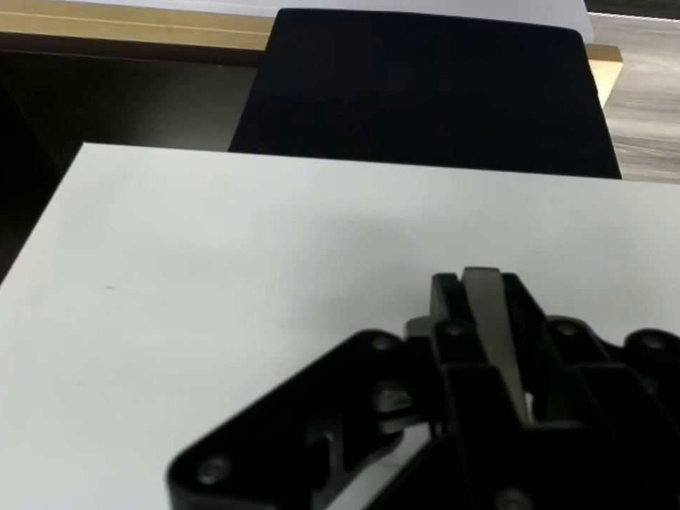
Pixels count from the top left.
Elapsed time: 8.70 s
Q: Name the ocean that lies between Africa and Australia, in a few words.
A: The Indian Ocean
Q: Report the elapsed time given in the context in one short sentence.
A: The elapsed time is 8.70 s.
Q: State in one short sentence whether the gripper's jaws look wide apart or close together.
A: The gripper's jaws look close together.
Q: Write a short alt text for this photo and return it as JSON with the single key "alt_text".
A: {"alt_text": "A black robot gripper over a plain white surface, with a dark panel behind it"}
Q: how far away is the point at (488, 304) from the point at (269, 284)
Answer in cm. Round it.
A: 9 centimetres
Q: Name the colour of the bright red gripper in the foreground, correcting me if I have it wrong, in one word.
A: Black
